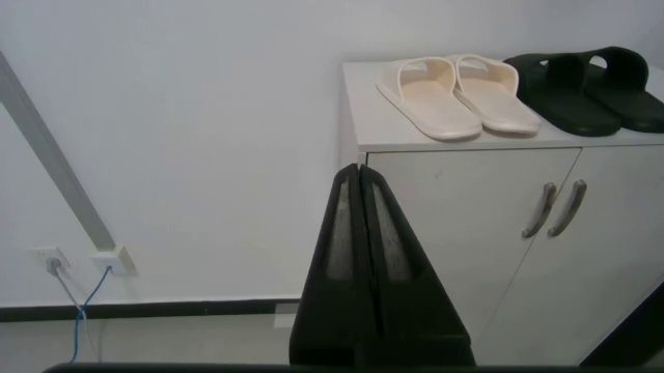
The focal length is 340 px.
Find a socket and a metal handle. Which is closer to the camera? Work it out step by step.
Socket: at (116, 259), depth: about 68.0 cm
Metal handle: at (579, 187), depth: about 34.6 cm
Compare the depths: 34.6 < 68.0
Answer: metal handle
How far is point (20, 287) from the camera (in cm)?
74.8
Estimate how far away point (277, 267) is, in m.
0.752
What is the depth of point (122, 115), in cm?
51.9
